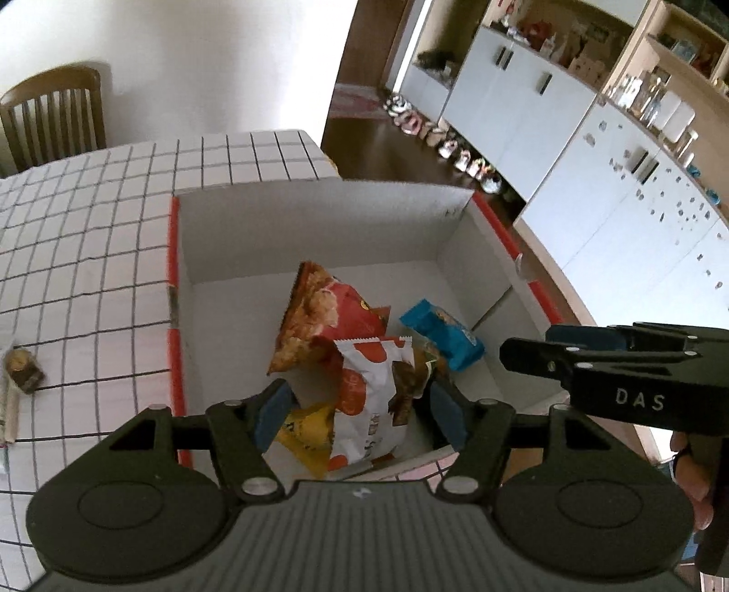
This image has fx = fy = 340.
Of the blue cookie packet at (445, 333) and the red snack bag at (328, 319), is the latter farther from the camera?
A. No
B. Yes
A. No
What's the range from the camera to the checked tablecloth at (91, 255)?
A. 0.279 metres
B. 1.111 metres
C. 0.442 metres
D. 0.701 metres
A. 0.279 metres
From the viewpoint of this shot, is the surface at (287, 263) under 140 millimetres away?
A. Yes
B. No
B. No
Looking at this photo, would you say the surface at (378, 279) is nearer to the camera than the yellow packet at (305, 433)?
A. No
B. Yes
A. No
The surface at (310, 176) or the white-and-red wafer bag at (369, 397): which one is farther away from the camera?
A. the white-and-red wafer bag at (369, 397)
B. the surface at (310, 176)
B. the surface at (310, 176)
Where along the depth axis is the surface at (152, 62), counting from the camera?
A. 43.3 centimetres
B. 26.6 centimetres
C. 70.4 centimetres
C. 70.4 centimetres
